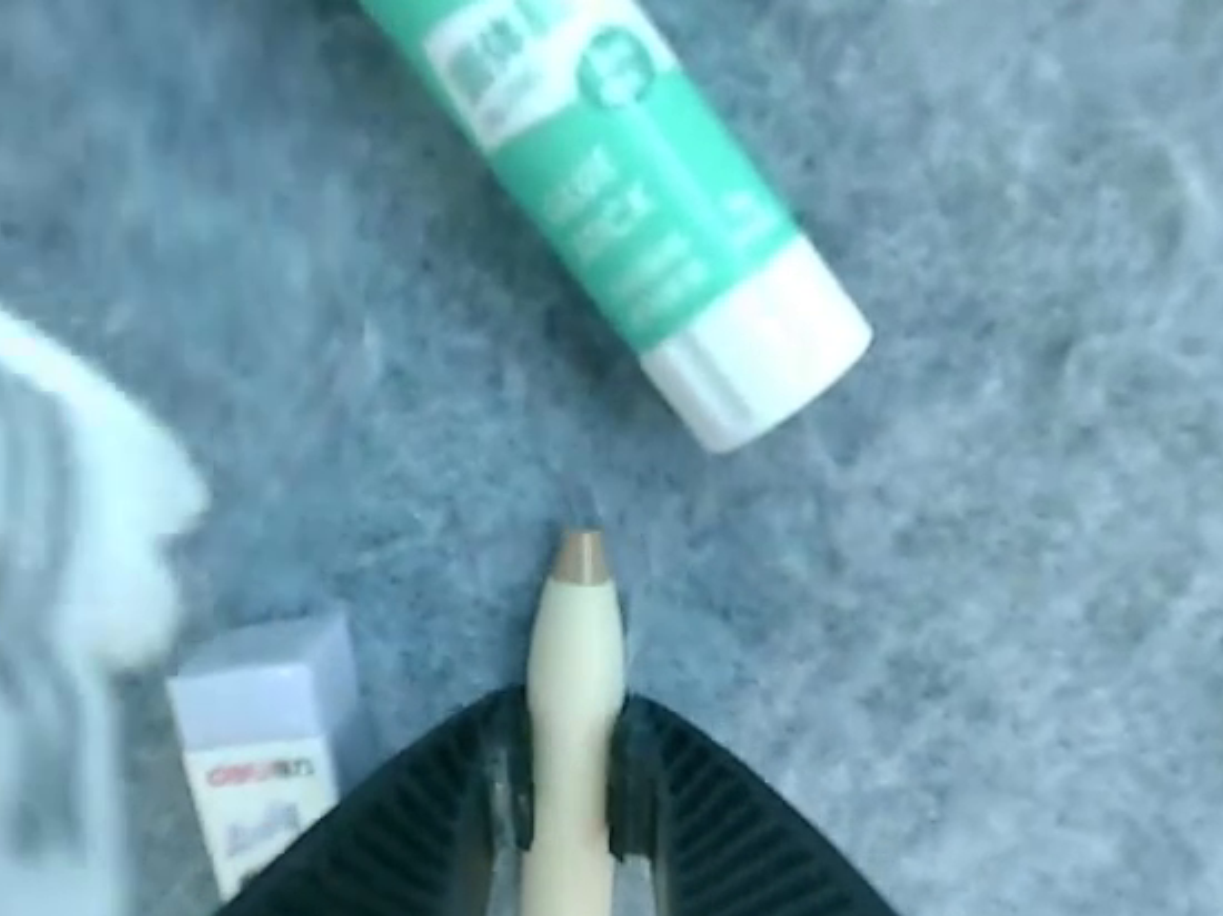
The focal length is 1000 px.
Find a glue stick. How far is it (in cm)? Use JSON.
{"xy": [614, 192], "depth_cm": 9.0}
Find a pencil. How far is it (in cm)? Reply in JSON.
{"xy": [572, 612], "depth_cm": 11.4}
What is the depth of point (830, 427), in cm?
11.2
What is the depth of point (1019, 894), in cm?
12.8
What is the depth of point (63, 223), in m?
0.106
